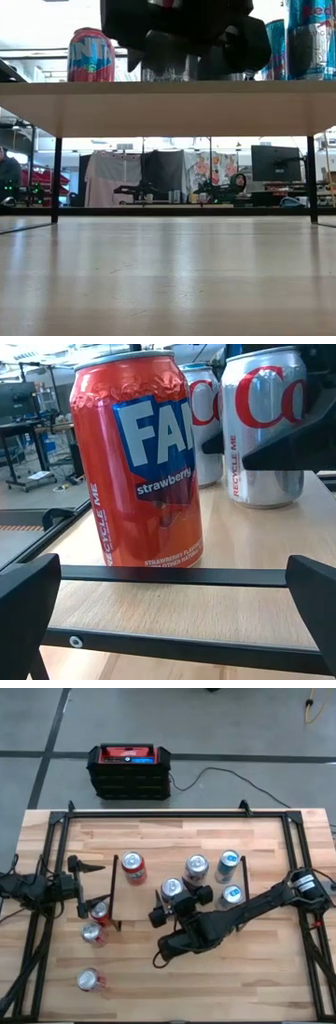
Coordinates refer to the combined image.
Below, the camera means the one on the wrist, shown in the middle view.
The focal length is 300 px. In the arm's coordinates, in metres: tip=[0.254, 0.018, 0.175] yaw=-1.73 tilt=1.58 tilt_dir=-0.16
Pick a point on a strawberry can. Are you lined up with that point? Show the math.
Strawberry can: at (140, 461)
Where the gripper would land if it went straight down: (184, 658)
Gap right in the picture ~ -0.012 m
Gap up in the picture ~ 0.079 m
Picture right, in the arm's axes = (cos(yaw), sin(yaw)) = (cos(-1.73), sin(-1.73)) = (-0.159, -0.987)
Picture up, in the arm's axes = (-sin(yaw), cos(yaw)) = (0.987, -0.159)
Move = gap right * picture right + gap up * picture up = -0.012 * (-0.159, -0.987) + 0.079 * (0.987, -0.159) = (0.080, -0.001) m
Target = tip + move = (0.254, 0.018) + (0.080, -0.001) = (0.334, 0.017) m
Length of the move = sqrt(0.080**2 + (-0.001)**2) = 0.080 m
Lined up (within 0.02 m)? 0.080 >= 0.02, so no
